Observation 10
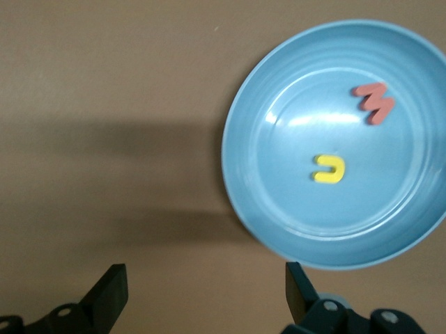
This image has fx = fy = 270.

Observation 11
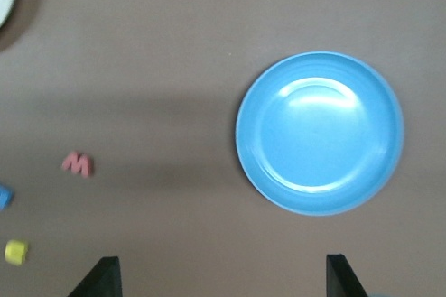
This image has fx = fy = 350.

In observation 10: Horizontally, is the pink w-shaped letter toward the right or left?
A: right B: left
A
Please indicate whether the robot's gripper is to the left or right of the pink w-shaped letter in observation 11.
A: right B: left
A
